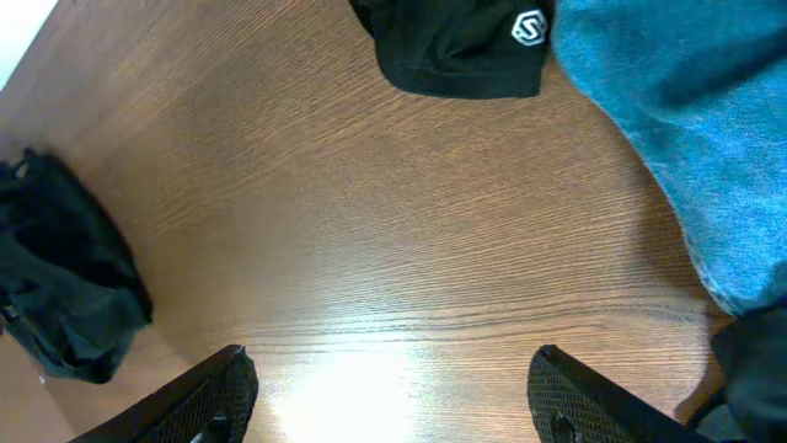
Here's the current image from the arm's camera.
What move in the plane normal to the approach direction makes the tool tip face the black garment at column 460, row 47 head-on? Just 0.038 m to the right and 0.067 m up.
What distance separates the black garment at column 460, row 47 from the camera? The camera is 0.222 m from the black garment at column 460, row 47.
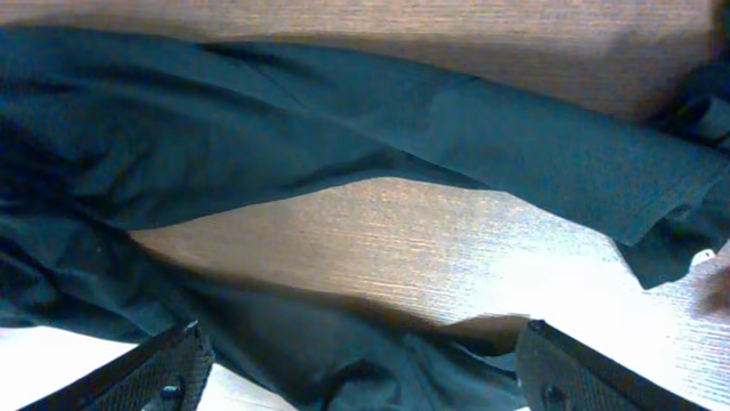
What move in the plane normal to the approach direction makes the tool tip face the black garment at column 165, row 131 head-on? Just 0.158 m to the left and 0.002 m up.
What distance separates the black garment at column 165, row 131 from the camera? The camera is 0.294 m from the black garment at column 165, row 131.
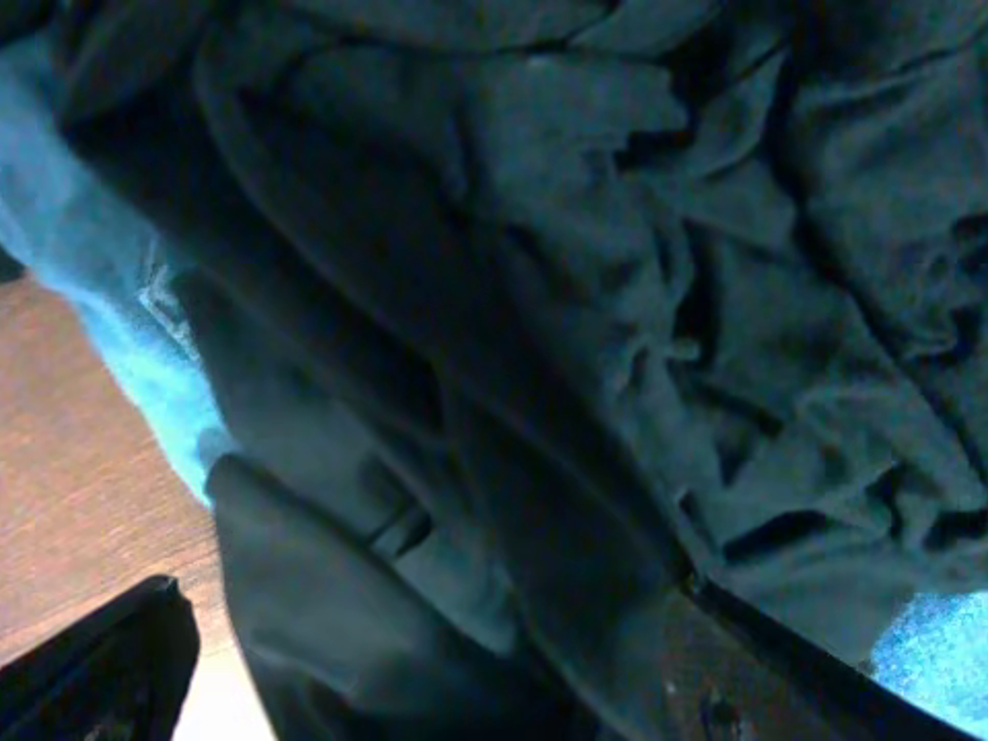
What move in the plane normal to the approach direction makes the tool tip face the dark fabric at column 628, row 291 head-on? Just 0.038 m to the right and 0.032 m up.
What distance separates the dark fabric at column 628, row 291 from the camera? The camera is 0.125 m from the dark fabric at column 628, row 291.
